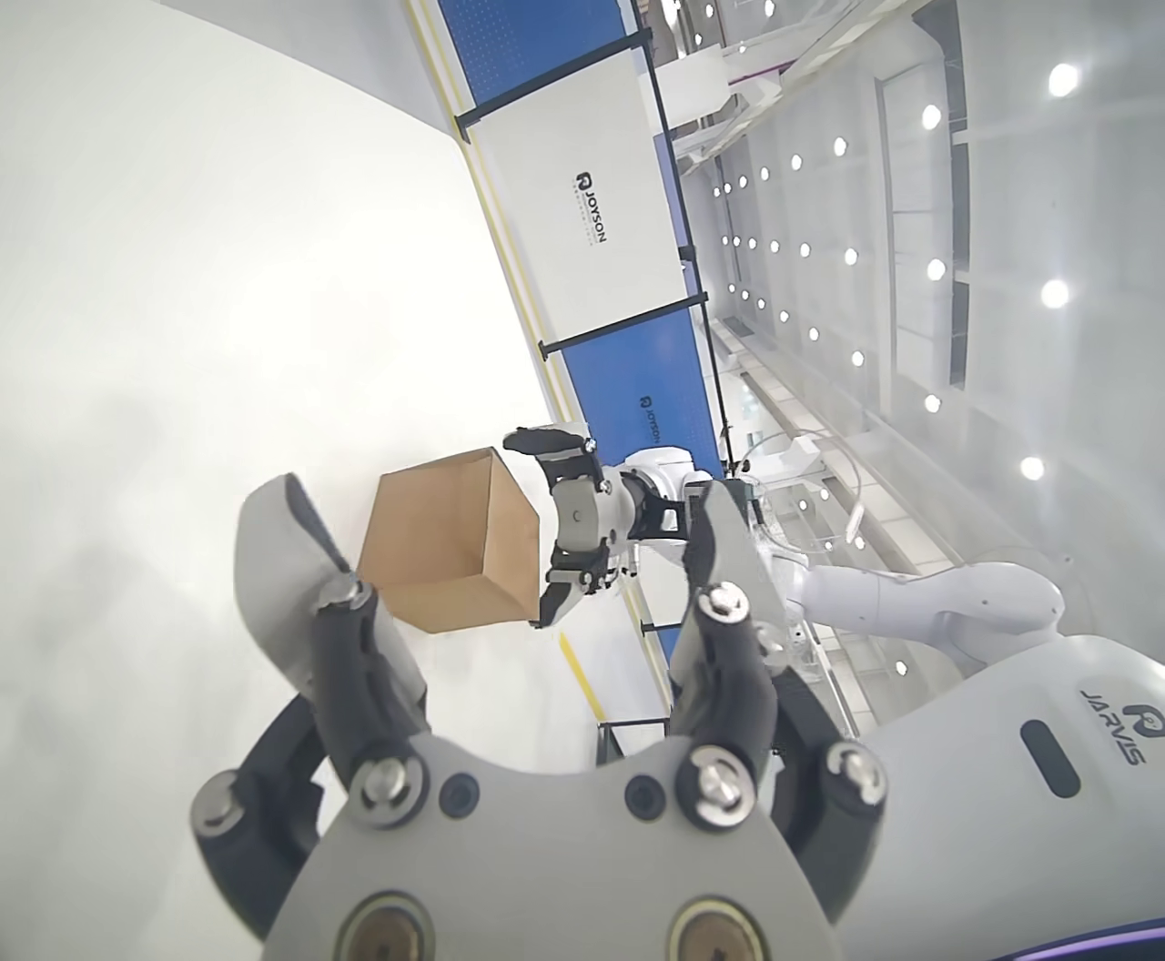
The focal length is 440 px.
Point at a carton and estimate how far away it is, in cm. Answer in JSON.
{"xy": [445, 554], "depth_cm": 23.7}
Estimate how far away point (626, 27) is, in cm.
217.7
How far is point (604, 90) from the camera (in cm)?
232.2
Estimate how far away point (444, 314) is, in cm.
42.3
